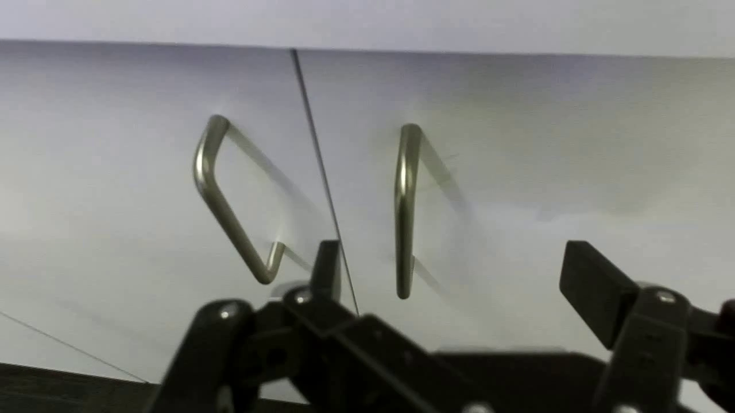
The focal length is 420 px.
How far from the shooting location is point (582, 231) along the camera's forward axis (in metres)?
0.215

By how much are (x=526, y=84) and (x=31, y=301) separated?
20.79 inches

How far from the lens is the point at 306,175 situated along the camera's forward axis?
8.32 inches

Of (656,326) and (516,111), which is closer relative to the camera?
(656,326)

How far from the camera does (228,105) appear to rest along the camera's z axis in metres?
0.176

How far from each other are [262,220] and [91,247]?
162 mm

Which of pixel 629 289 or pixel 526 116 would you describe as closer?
pixel 629 289

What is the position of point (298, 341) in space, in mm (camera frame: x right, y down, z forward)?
(-20, 35, 113)

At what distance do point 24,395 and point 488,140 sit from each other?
1211 millimetres

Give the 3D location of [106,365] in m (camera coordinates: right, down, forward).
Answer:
(-0.430, 0.256, 0.685)

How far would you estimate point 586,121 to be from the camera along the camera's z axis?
0.163m

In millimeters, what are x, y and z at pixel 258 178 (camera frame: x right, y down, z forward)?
(-58, -16, 216)

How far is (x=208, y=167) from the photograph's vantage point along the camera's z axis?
0.531ft

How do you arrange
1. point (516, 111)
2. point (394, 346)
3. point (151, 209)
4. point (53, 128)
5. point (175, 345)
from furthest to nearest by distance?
point (175, 345)
point (151, 209)
point (53, 128)
point (516, 111)
point (394, 346)

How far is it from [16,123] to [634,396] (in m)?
0.267

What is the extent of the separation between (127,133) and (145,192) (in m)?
0.053

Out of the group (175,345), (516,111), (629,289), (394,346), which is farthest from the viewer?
(175,345)

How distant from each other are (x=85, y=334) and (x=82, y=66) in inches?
19.23

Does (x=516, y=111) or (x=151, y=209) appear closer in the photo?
(x=516, y=111)

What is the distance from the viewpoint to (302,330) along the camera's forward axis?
105 millimetres

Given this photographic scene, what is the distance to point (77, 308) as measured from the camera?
44.5cm

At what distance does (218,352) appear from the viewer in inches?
3.65

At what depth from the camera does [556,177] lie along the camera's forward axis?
0.622 feet
